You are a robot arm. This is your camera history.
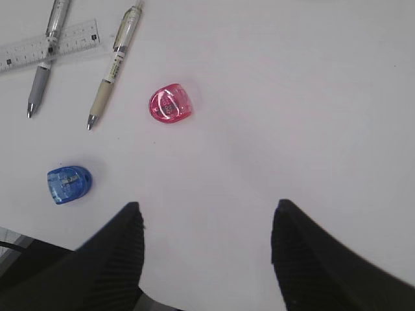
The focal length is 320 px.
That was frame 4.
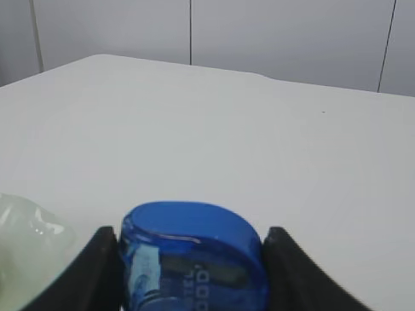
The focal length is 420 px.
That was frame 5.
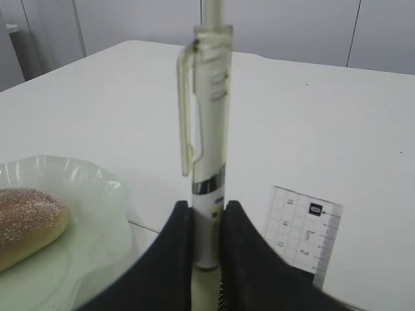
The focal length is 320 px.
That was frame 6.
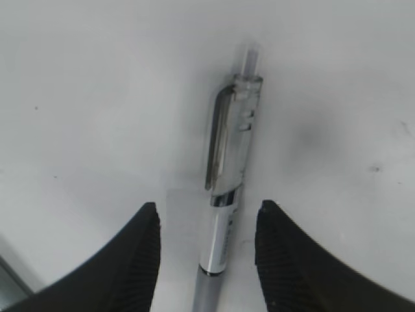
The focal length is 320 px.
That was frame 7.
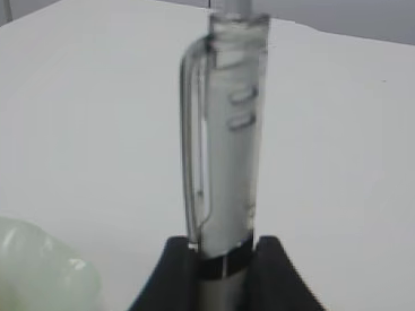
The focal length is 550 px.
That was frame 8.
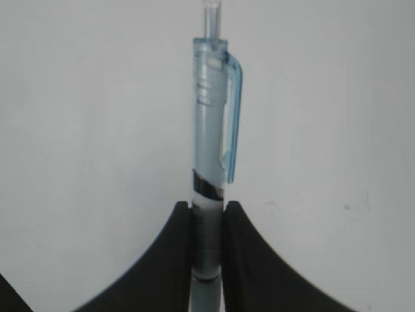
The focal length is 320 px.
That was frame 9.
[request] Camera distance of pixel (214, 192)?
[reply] 10.6 centimeters
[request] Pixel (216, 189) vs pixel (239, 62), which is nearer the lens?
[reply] Pixel (216, 189)
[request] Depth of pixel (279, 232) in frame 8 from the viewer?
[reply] 44.4 centimeters
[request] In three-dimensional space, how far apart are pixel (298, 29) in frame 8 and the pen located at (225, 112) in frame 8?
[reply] 75.4 centimeters
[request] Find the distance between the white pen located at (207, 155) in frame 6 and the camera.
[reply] 9.8 centimeters
